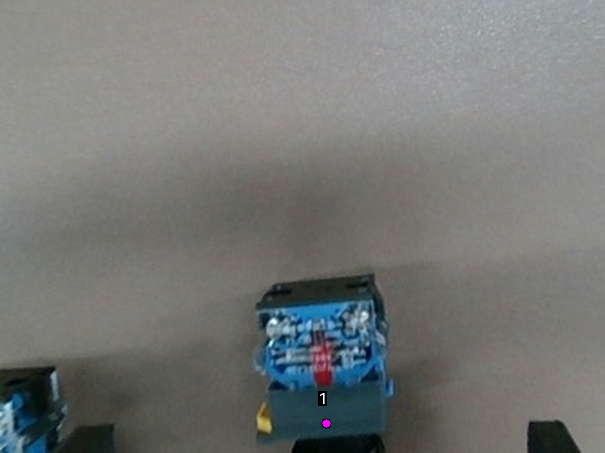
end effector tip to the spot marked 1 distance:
34 mm
